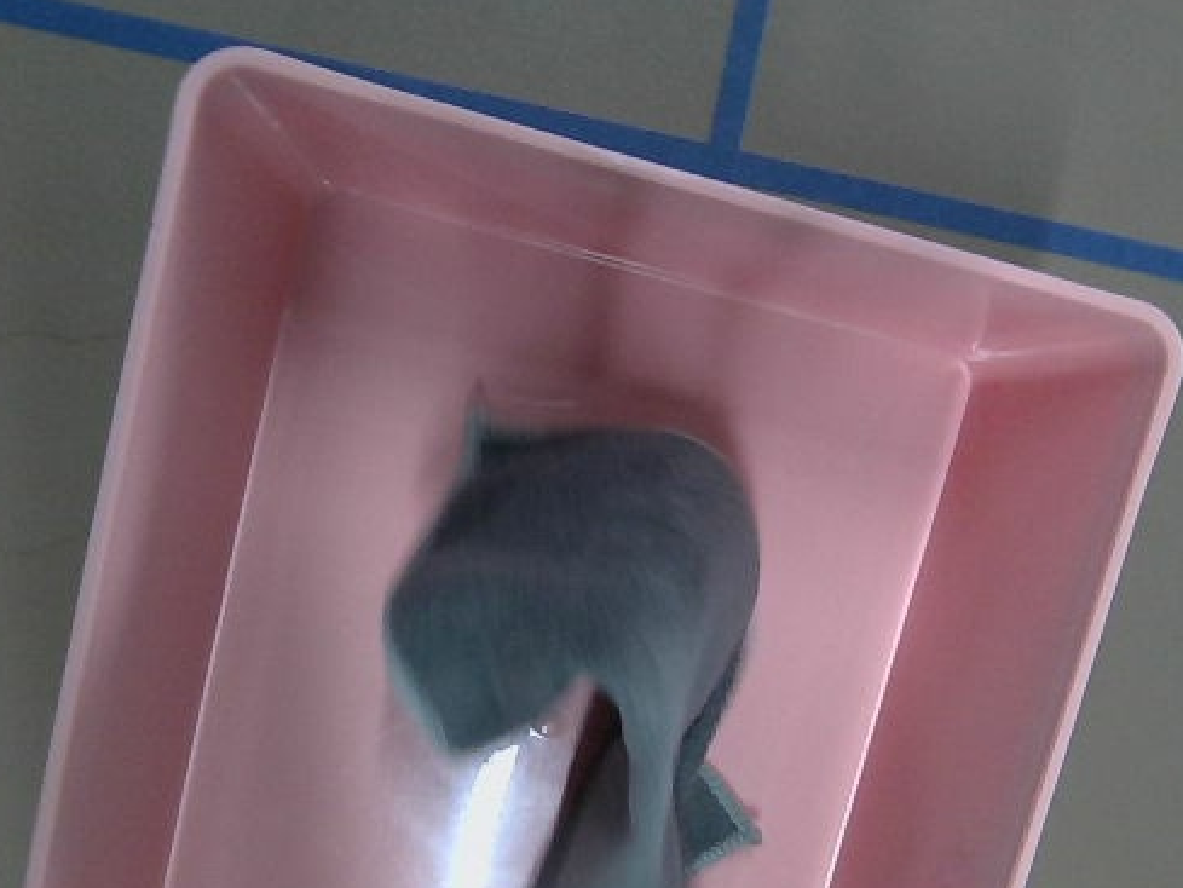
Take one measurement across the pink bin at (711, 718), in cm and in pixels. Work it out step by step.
Actual span: about 24.8 cm
Opposite edges: (79, 593), (1052, 786)
Apparent span = sqrt((1052 - 79)^2 + (786 - 593)^2) = 992 px
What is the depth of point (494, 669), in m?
0.28
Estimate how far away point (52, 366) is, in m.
0.35
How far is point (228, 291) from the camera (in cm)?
29.5
